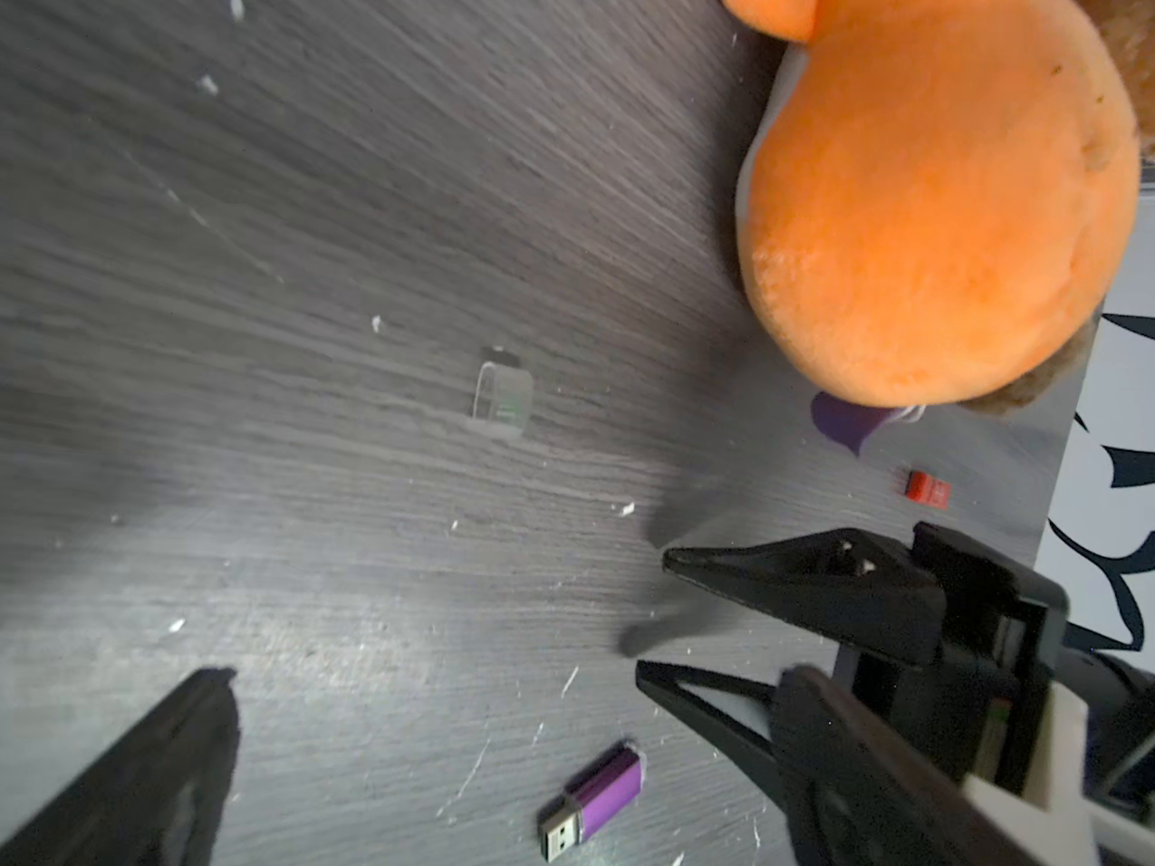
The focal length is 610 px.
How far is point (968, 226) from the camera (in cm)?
15.6
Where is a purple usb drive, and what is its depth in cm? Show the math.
Position in the image: (607, 789)
Edge pixels: (543, 847), (641, 758)
Span in pixels = √((641 − 543)² + (847 − 758)²) = 132 px
Real span ≈ 4.5 cm
Distance from the camera = focal length × real span ÷ span in pixels = 610 × 4.5 ÷ 132 = 20.8 cm
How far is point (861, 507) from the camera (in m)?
0.332
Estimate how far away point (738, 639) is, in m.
0.269
